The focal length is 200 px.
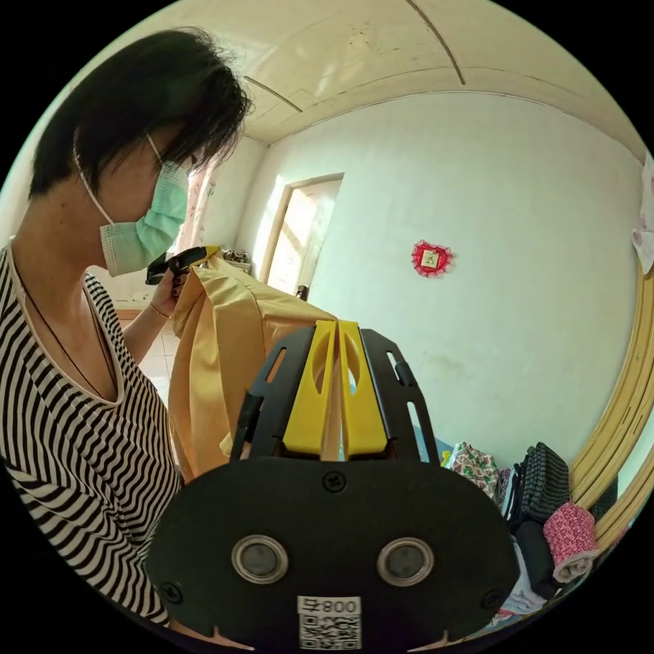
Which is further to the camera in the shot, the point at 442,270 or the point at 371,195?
the point at 371,195

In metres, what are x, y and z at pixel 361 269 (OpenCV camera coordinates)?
(0.374, -0.618, 2.089)

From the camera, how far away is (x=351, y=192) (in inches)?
83.76

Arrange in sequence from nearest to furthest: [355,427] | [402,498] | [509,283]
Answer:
[402,498] → [355,427] → [509,283]

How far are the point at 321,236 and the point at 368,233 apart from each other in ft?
2.72

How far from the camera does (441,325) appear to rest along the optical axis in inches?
61.21

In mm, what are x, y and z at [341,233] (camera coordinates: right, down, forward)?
(162, -1122, 2260)

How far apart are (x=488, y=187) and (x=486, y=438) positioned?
2.19 metres

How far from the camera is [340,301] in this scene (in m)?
2.29

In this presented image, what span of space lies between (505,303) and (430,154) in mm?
1666

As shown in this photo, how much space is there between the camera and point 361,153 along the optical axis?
197.7cm

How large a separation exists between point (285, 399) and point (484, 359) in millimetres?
1782

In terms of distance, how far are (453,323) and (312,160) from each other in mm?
3127

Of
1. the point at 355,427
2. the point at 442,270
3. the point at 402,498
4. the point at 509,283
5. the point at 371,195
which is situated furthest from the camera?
the point at 371,195

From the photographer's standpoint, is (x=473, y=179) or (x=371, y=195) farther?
(x=371, y=195)

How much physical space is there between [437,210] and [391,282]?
0.85 meters

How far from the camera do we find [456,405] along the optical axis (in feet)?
4.69

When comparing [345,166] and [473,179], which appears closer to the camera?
[473,179]

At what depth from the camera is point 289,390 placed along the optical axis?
0.07 metres

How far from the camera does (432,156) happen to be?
1.43 m

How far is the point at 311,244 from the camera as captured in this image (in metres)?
2.77

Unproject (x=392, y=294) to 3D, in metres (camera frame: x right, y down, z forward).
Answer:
(0.635, -0.320, 1.876)

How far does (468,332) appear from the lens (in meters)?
1.39
